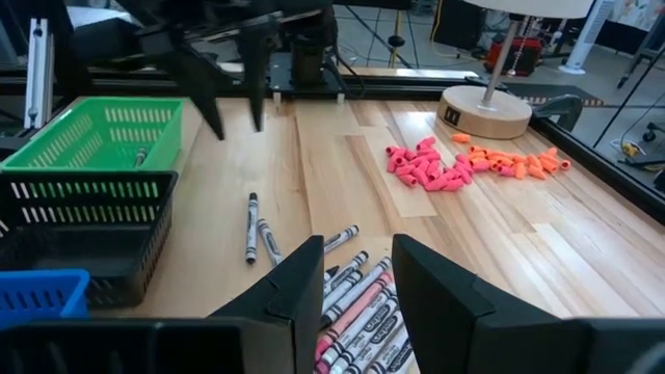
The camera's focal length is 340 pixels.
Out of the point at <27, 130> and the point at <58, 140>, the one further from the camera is the point at <27, 130>.
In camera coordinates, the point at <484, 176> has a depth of 0.42m.
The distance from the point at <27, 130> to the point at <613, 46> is 5.00m.
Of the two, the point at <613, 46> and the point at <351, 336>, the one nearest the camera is the point at <351, 336>.
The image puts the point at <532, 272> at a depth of 0.30m.
